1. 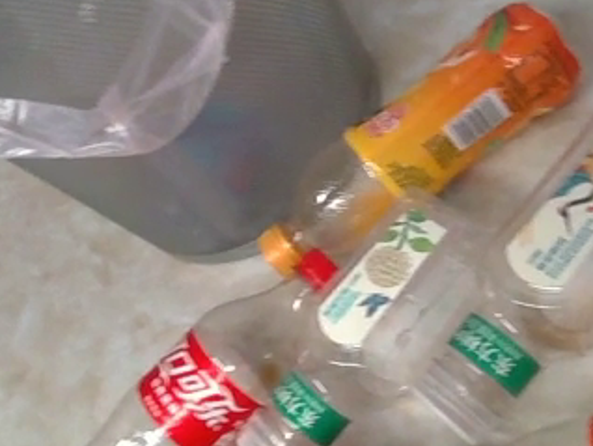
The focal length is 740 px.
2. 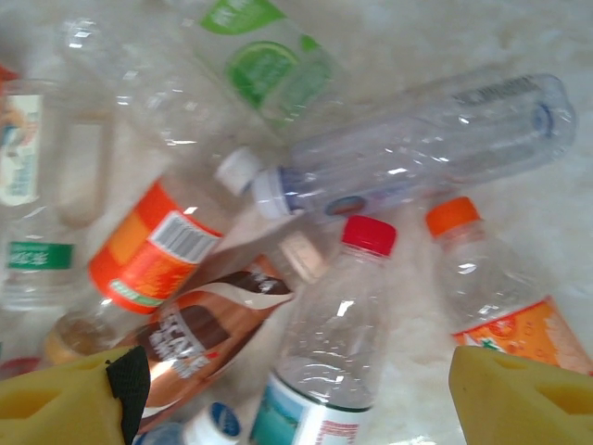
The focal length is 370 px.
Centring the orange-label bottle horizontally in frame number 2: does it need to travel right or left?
right

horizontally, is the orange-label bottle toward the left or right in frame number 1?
right

